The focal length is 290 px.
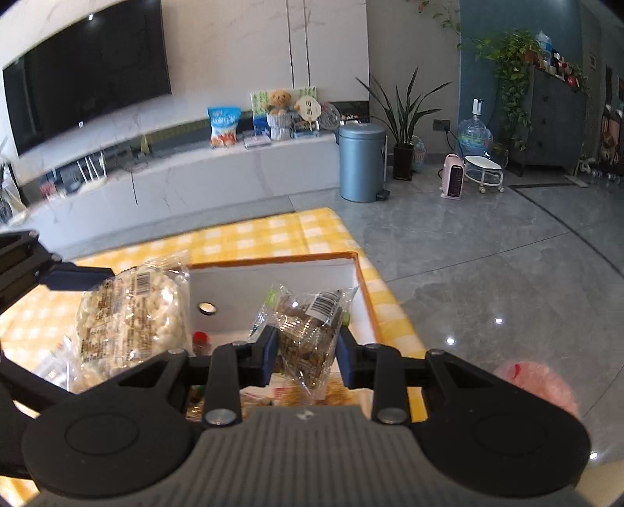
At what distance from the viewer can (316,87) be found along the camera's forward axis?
1529mm

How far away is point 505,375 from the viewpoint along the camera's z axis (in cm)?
43.6

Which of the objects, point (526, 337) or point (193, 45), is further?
point (193, 45)

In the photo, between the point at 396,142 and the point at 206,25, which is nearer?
the point at 206,25

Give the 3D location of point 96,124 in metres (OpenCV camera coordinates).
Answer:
(-1.288, -0.849, 1.294)

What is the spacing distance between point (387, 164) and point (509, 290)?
1172 mm

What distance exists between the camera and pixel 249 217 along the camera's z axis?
149.3 centimetres

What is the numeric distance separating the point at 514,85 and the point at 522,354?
203.5 cm

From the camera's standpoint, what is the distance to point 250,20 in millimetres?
1199

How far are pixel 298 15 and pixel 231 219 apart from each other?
127.4cm

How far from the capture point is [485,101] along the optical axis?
171.9cm

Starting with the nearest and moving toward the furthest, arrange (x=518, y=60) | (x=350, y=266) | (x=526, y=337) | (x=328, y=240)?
(x=350, y=266), (x=328, y=240), (x=526, y=337), (x=518, y=60)

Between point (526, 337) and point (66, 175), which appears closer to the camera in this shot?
point (526, 337)

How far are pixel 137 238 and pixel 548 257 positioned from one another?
2.158 m

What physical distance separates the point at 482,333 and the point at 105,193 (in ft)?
6.227

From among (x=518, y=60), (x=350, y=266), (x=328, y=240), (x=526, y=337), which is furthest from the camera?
(x=518, y=60)

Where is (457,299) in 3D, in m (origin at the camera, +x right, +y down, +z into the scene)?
(0.540, 0.130, 0.950)

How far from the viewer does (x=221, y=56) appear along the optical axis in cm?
129.7

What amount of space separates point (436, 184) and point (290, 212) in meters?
0.960

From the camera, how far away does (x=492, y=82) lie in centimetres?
161.6

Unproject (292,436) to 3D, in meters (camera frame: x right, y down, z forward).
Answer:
(-0.003, 0.037, 0.055)

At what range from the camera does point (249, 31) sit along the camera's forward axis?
124.0 cm

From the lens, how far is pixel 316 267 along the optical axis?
1.013 feet
